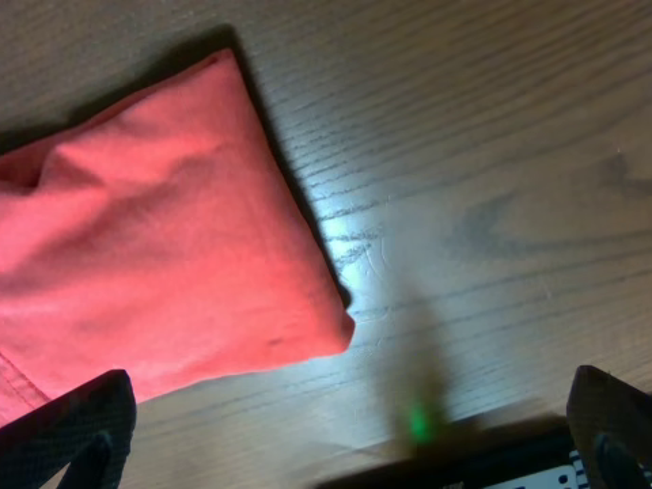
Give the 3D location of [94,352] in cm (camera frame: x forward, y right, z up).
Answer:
(21.7, -11.1, -5.2)

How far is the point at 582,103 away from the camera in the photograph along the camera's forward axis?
7.79 inches

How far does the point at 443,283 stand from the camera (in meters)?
0.246

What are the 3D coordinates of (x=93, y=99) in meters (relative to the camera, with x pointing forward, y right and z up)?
(0.191, -0.099, 0.062)

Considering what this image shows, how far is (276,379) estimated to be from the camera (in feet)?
0.918

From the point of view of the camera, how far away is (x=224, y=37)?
180 millimetres

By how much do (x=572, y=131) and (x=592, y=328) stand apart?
134 mm

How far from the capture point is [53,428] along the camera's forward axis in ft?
0.239

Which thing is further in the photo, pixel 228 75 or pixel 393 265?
pixel 393 265

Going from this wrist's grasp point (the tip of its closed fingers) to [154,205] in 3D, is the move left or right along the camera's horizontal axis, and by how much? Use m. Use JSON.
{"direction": "left", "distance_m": 0.075}

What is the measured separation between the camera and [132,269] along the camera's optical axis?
0.196 metres

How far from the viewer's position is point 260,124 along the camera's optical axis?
181 mm

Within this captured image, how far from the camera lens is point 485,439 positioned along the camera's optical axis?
1.047 ft

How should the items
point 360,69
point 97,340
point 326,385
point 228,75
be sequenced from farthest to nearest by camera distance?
point 326,385, point 97,340, point 360,69, point 228,75

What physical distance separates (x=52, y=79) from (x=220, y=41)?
2.83 inches

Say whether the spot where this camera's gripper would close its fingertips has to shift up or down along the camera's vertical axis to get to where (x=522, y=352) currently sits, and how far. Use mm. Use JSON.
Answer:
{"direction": "down", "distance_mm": 35}

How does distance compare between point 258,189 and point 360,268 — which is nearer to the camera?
point 258,189

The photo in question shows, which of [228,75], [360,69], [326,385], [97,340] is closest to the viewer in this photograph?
[228,75]

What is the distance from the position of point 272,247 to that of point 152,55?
0.304 ft

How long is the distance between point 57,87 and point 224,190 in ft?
0.276

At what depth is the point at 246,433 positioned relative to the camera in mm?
304

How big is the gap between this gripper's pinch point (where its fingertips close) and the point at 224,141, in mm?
116

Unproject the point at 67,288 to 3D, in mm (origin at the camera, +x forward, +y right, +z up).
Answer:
(202, -115, -20)

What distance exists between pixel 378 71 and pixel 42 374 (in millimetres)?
214

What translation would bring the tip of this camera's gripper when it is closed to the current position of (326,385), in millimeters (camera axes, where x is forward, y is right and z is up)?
(189, -4, -56)

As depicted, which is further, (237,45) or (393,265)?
(393,265)

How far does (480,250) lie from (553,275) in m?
0.050
